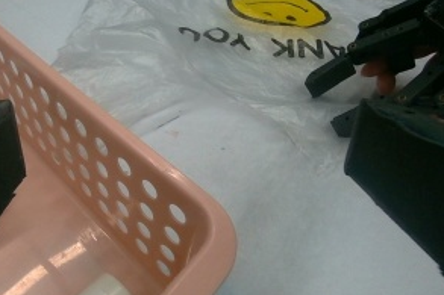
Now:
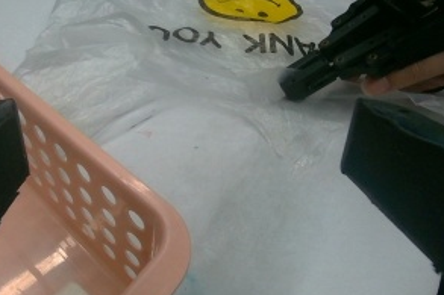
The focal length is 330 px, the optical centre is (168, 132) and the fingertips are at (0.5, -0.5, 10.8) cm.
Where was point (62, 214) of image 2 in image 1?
[94, 208]
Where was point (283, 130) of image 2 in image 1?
[310, 134]
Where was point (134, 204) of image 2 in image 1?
[177, 198]
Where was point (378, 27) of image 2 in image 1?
[416, 41]
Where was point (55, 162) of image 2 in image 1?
[93, 156]
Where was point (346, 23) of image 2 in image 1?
[377, 30]
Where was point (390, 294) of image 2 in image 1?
out of view
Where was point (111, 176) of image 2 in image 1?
[155, 169]
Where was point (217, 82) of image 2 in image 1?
[245, 84]
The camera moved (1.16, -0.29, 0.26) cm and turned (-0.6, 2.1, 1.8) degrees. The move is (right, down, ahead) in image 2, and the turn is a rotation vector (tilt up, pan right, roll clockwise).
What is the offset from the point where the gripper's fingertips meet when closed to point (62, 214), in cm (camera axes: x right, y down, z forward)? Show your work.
In image 1: (94, 208)
Lens distortion: small
With the camera's turn undone = (94, 208) rotated by (0.6, -2.1, -1.8) degrees = (84, 208)
Parallax in x = 84 − 62 = 22 px
Pixels from centre = 84 − 168 = -84 px
Depth = (focal length × move right − pixels from centre × move ahead) / parallax = (330 × 1.16 − (-84) × 0.26) / 22 = (382.8 − (-21.84)) / 22 = 404.64 / 22 = 18.4 cm
Right of the camera = (x − centre x) × depth / focal length = (62 − 168) × 18.4 / 330 = -5.9 cm
Down from the camera = (y − centre y) × depth / focal length = (214 − 132) × 18.4 / 330 = 4.6 cm
From the fingertips = (right, down, depth) − fingertips = (-5.9, 4.6, 18.4) − (0.5, -0.5, 10.8) = (-6.4, 5.1, 7.6) cm
If I closed now, would that point be between the fingertips? no
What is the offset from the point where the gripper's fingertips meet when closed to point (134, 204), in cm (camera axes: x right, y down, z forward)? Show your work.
In image 1: (177, 198)
Lens distortion: small
With the camera's turn undone = (177, 198) rotated by (0.6, -2.1, -1.8) degrees = (167, 194)
Parallax in x = 167 − 134 = 33 px
Pixels from centre = 167 − 168 = -1 px
Depth = (focal length × move right − pixels from centre × move ahead) / parallax = (330 × 1.16 − (-1) × 0.26) / 33 = (382.8 − (-0.26)) / 33 = 383.06 / 33 = 11.6 cm
Right of the camera = (x − centre x) × depth / focal length = (134 − 168) × 11.6 / 330 = -1.2 cm
Down from the camera = (y − centre y) × depth / focal length = (204 − 132) × 11.6 / 330 = 2.5 cm
From the fingertips = (right, down, depth) − fingertips = (-1.2, 2.5, 11.6) − (0.5, -0.5, 10.8) = (-1.7, 3.0, 0.8) cm
If I closed now, would that point be between the fingertips? no
